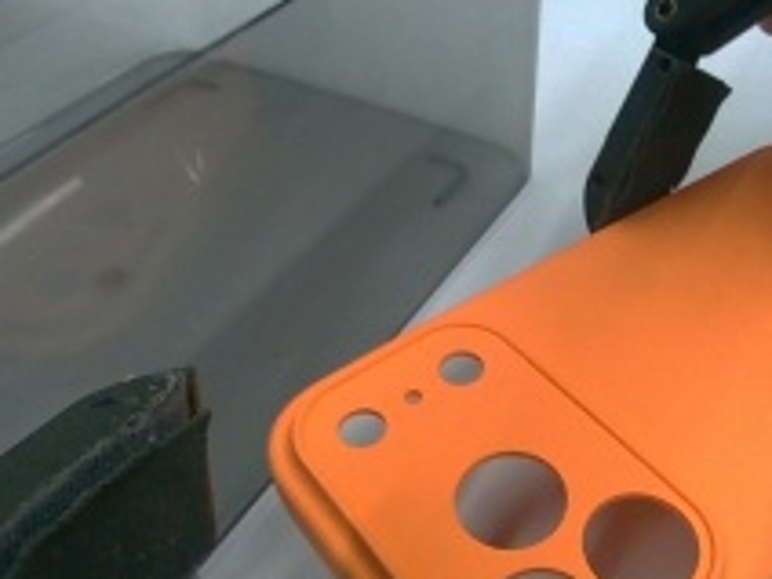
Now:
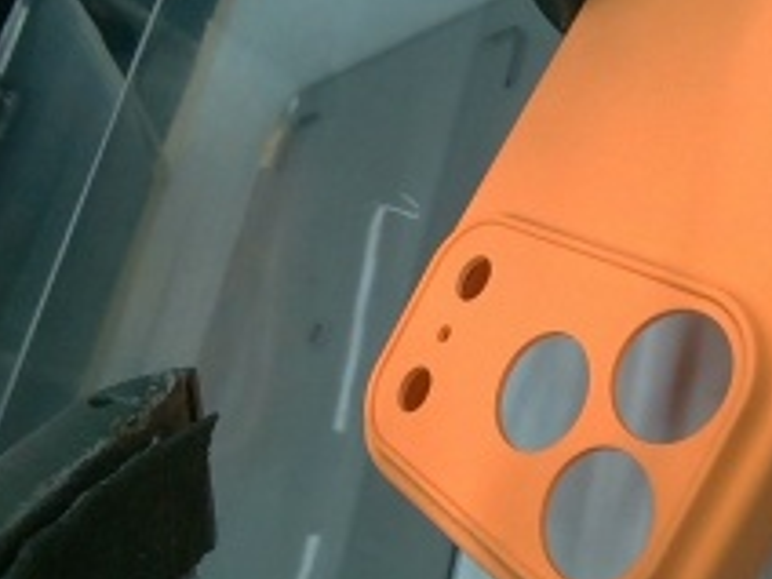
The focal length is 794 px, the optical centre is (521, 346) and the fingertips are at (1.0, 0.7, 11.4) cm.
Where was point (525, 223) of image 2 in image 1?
[526, 353]
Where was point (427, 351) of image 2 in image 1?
[388, 403]
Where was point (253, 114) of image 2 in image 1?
[134, 25]
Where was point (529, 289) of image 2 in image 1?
[520, 409]
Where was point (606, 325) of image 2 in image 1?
[592, 478]
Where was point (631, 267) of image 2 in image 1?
[626, 444]
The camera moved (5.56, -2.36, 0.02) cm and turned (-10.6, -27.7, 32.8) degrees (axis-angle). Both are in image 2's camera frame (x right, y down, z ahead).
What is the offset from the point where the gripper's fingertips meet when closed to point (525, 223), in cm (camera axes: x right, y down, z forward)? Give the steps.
Same point in image 1: (526, 353)
Lens distortion: small
With the camera's turn undone = (526, 353) rotated by (10.6, 27.7, -32.8) degrees = (883, 77)
Parallax in x = 883 - 525 = 358 px
Pixels from centre = 883 - 521 = 362 px
Depth = (focal length * move right - pixels from centre * move ahead) / parallax = (794 * 5.56 - 362 * 0.02) / 358 = (4414.64 - 7.24) / 358 = 4407.4 / 358 = 12.3 cm
Right of the camera = (x - centre x) * depth / focal length = (525 - 521) * 12.3 / 794 = 0.1 cm
Down from the camera = (y - centre y) * depth / focal length = (223 - 346) * 12.3 / 794 = -1.9 cm
From the fingertips = (right, down, depth) - fingertips = (0.1, -1.9, 12.3) - (1.0, 0.7, 11.4) = (-0.9, -2.6, 0.9) cm
Between the fingers? no
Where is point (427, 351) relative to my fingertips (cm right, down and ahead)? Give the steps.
Same point in image 1: (388, 403)
Lens distortion: small
With the camera's turn undone = (388, 403) rotated by (10.6, 27.7, -32.8) degrees = (773, 213)
Parallax in x = 773 - 427 = 346 px
Pixels from centre = 773 - 521 = 252 px
Depth = (focal length * move right - pixels from centre * move ahead) / parallax = (794 * 5.56 - 252 * 0.02) / 346 = (4414.64 - 5.04) / 346 = 4409.6 / 346 = 12.7 cm
Right of the camera = (x - centre x) * depth / focal length = (427 - 521) * 12.7 / 794 = -1.5 cm
Down from the camera = (y - centre y) * depth / focal length = (351 - 346) * 12.7 / 794 = 0.1 cm
From the fingertips = (right, down, depth) - fingertips = (-1.5, 0.1, 12.7) - (1.0, 0.7, 11.4) = (-2.5, -0.6, 1.3) cm
Between the fingers? maybe
